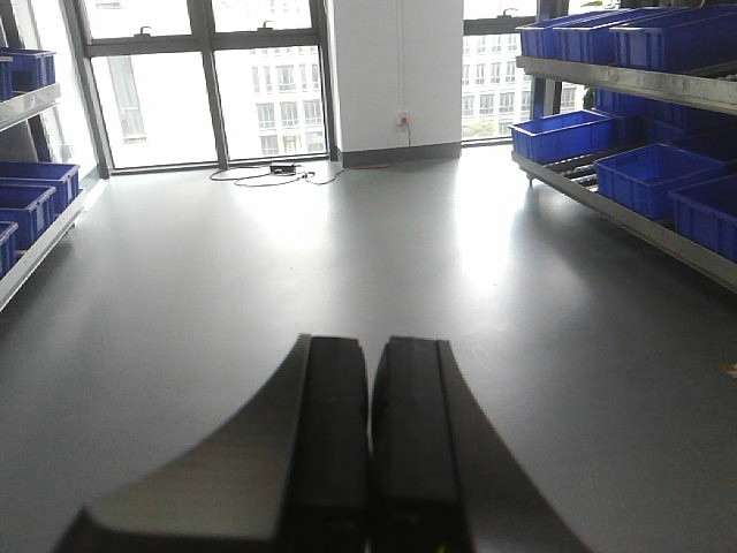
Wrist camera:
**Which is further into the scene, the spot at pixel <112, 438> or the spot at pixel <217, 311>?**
The spot at pixel <217, 311>.

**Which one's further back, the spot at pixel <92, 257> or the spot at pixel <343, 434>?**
The spot at pixel <92, 257>.

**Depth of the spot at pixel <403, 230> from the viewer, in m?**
Approximately 2.80 m.

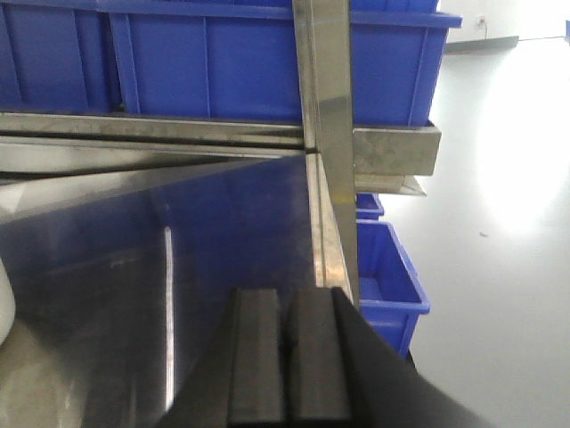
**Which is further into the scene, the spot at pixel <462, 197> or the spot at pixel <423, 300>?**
The spot at pixel <462, 197>.

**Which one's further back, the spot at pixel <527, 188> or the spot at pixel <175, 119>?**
The spot at pixel <527, 188>.

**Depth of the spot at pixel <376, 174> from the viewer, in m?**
Approximately 0.63 m.

